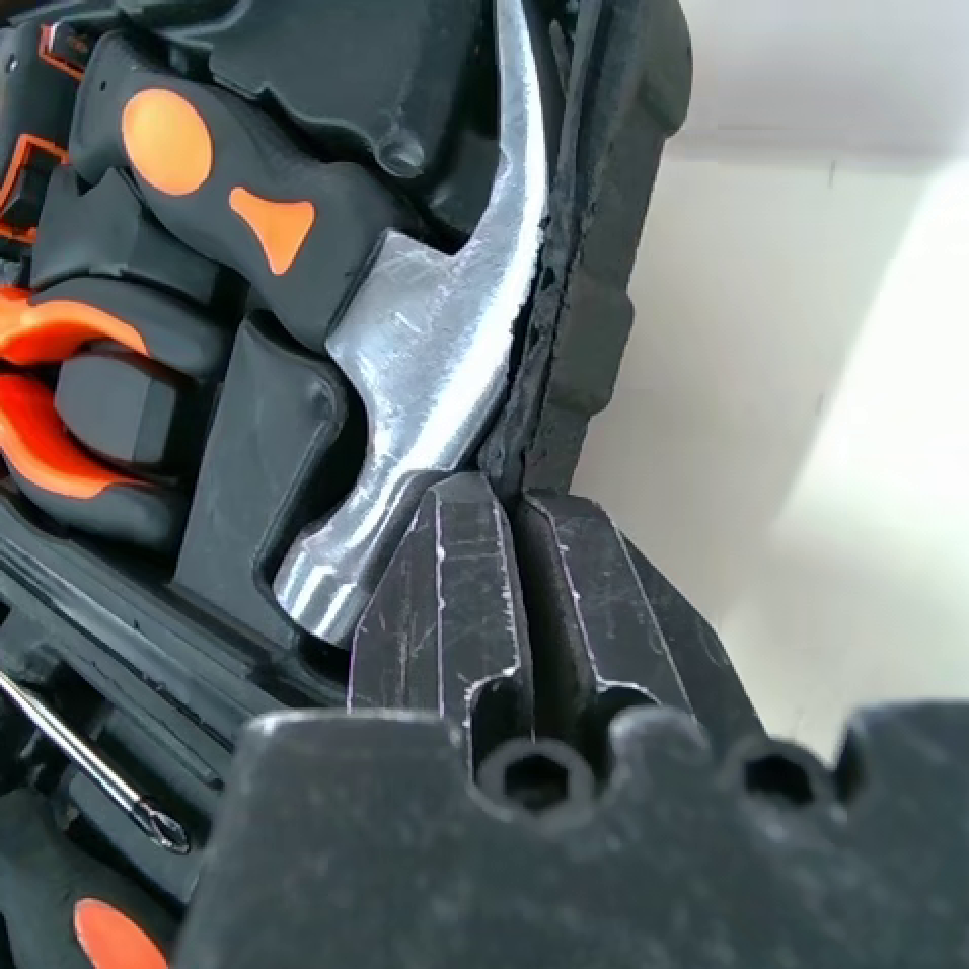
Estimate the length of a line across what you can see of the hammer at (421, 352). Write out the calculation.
Actual size ≈ 7.9 cm
Edge pixels: (290, 613), (540, 118)
Size in the image = √((540 − 290)² + (613 − 118)²) = 555 px
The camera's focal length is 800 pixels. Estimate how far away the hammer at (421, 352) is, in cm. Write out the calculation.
Distance from the camera = focal length × actual size ÷ size in the image = 800 × 7.9 ÷ 555 = 11.4 cm
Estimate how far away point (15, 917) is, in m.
0.148
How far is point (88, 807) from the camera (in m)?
0.157
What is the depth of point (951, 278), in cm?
15.0
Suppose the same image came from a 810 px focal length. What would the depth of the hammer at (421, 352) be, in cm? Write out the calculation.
Distance from the camera = focal length × actual size ÷ size in the image = 810 × 7.9 ÷ 555 = 11.5 cm
